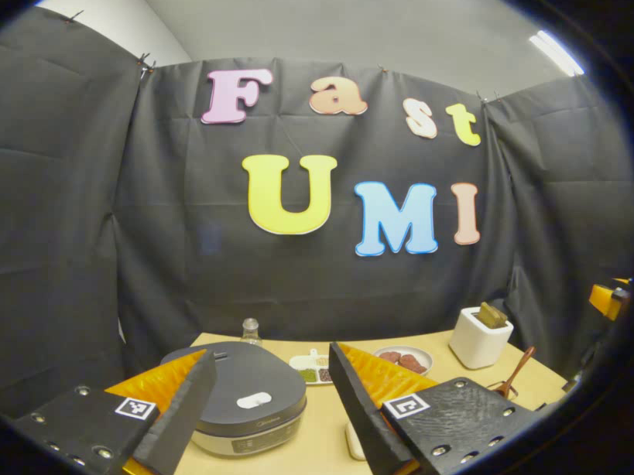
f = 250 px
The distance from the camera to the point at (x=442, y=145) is 95 cm.
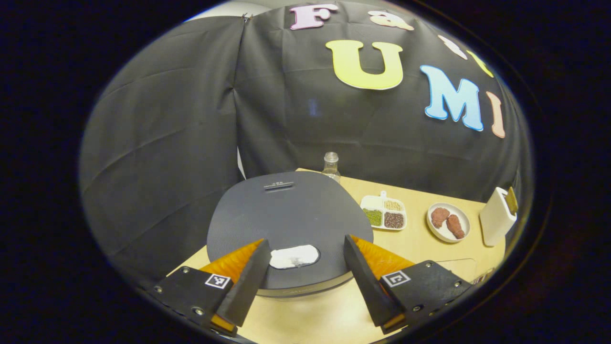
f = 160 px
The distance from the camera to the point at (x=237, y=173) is 85 cm.
